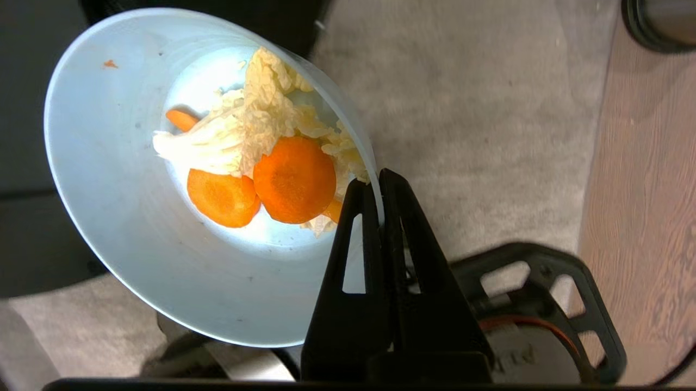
Prompt: the depth at the spot at [618, 207]? Give it in metres. Round it.
Response: The spot at [618, 207] appears at a camera distance of 0.76 m.

Prompt: distance from camera to the spot at [604, 239]? Give it in metres. Round it.
Response: In this image, the depth of the spot at [604, 239] is roughly 0.79 m.

Prompt: I need to know: is the spot at [677, 29] nearer the camera than the spot at [570, 237] is? Reply YES or NO.
Response: YES

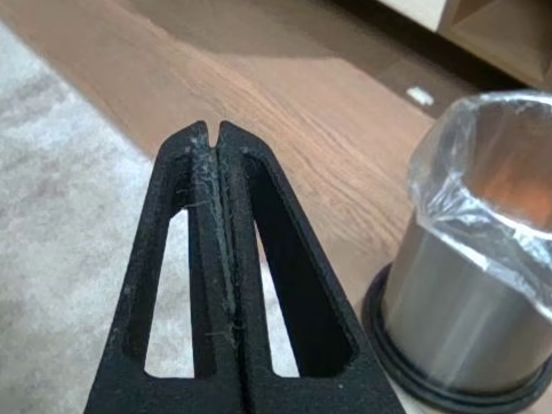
Prompt: the depth at the trash bin at [513, 247]? Give it in metres. Round it.
Response: The trash bin at [513, 247] appears at a camera distance of 0.70 m.

Prompt: distance from camera to the spot at [1, 41]? Give it in metres. Round it.
Response: In this image, the depth of the spot at [1, 41] is roughly 1.32 m.

Prompt: I need to know: is the spot at [393, 47] nearer the camera than the spot at [383, 255] is? Reply YES or NO.
Response: NO

